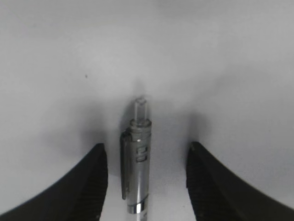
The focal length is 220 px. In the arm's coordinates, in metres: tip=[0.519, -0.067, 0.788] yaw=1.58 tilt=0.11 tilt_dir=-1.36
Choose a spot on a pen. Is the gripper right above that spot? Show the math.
Pen: pixel (138, 171)
Spot straight below the gripper: (145, 149)
Gap right in the picture ≈ -0.003 m
Gap up in the picture ≈ -0.006 m
Picture right, in the arm's axes = (cos(yaw), sin(yaw)) = (cos(1.58), sin(1.58)) = (-0.009, 1.000)
Picture up, in the arm's axes = (-sin(yaw), cos(yaw)) = (-1.000, -0.009)
Move = gap right · picture right + gap up · picture up = -0.003 · (-0.009, 1.000) + (-0.006) · (-1.000, -0.009) = (0.006, -0.003) m
New position = tip + move = (0.519, -0.067) + (0.006, -0.003) = (0.525, -0.070) m
Length of the move = √(0.006² + (-0.003)²) = 0.007 m
Lined up (within 0.02 m)? 0.007 < 0.02, so yes
